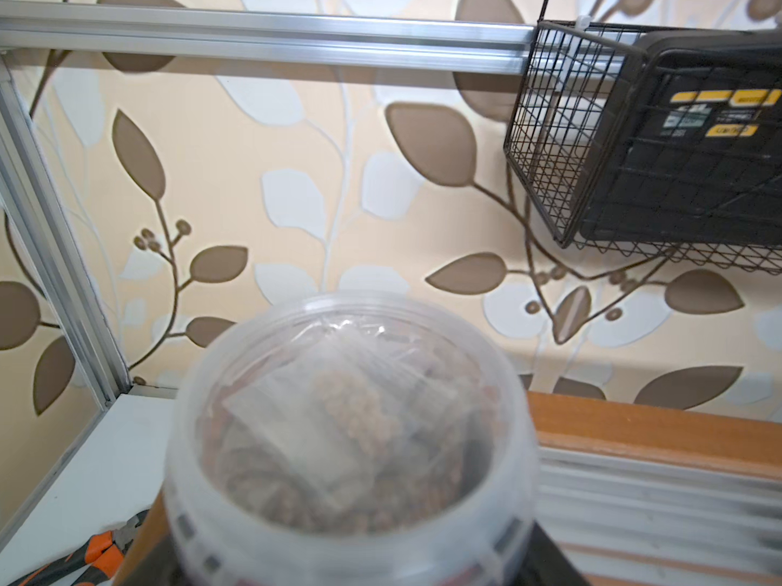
Q: How far left/right must the TCP travel to sit in line with the pliers?
A: 9.5 inches left
Q: If I want the jaws centered on the pliers vertically in the wrist view, how far up or down do I go?
A: 11.3 inches down
Q: Along the direction of approach, how far does the pliers lie ahead of the tips?
A: 5.4 inches
